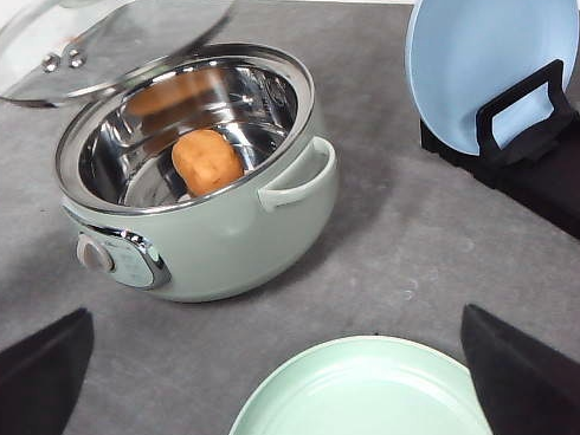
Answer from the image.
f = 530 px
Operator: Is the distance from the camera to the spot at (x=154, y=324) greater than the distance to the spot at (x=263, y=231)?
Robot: Yes.
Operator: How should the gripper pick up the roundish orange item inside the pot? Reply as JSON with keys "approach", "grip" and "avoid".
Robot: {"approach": "from above, through the open top", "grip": "gentle, around its sides", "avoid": "hitting the metal rim or the raised lid"}
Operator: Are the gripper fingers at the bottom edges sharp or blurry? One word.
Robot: Blurry
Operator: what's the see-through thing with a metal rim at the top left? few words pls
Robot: a glass pot lid
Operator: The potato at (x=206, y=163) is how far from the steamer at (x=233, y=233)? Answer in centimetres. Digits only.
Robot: 9.5
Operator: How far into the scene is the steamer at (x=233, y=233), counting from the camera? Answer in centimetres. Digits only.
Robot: 41.5
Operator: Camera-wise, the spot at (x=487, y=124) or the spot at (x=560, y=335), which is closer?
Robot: spot at (x=560, y=335)
